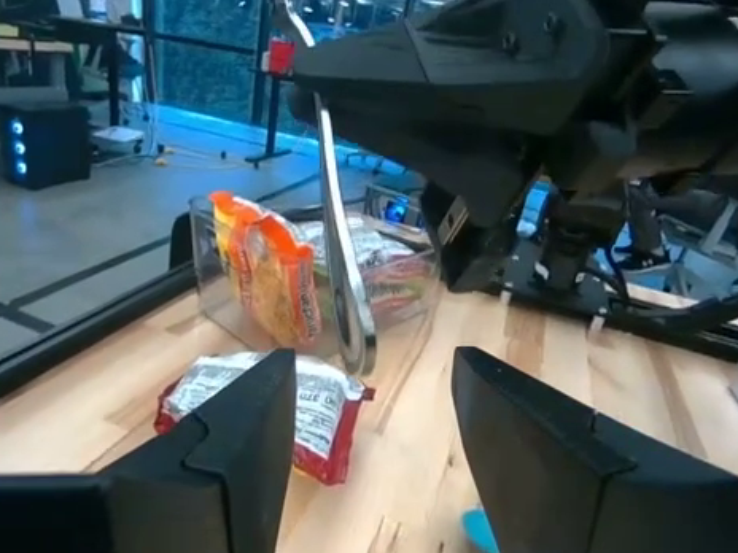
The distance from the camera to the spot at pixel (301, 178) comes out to 413.1cm.
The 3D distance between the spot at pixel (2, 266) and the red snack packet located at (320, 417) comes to 248.8cm.
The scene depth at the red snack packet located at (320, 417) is 30.2cm.
